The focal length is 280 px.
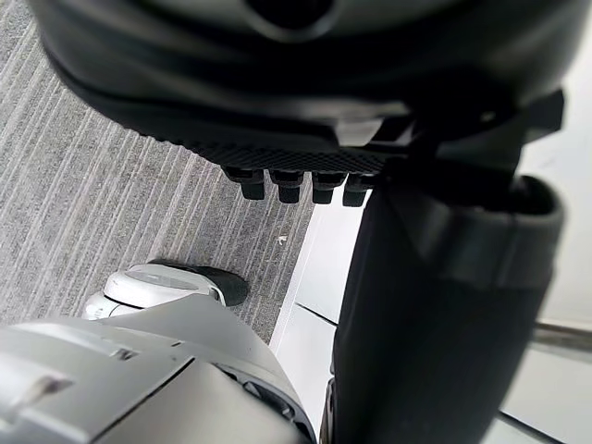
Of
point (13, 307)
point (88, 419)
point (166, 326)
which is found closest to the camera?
point (88, 419)

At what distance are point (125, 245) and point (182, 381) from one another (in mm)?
592

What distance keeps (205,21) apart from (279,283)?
1.948 feet

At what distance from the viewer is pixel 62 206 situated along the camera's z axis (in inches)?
20.71

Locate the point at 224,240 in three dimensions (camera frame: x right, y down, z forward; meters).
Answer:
(-0.180, 0.011, 0.593)

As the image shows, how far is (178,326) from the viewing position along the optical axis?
109 mm

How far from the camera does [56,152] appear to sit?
53.0 cm

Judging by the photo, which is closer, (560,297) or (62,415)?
(62,415)

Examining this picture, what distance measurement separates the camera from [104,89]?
1.94 inches

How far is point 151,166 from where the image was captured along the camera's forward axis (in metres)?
0.569

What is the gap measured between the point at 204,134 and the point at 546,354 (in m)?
0.140

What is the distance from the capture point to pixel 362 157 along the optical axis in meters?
0.060

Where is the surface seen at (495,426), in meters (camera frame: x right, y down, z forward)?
(0.075, 0.077, 0.111)

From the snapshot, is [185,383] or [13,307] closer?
[185,383]

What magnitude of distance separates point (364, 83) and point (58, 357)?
0.074 m

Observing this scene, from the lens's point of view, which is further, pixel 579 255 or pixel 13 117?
pixel 13 117

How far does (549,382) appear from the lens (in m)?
0.101

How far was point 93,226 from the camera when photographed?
537mm

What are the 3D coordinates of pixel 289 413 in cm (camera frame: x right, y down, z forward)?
(-0.6, 5.3, 8.3)

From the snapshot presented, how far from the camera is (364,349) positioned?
55mm

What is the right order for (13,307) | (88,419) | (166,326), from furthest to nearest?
1. (13,307)
2. (166,326)
3. (88,419)

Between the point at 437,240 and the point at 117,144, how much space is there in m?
0.676

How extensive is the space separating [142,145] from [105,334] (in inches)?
24.33
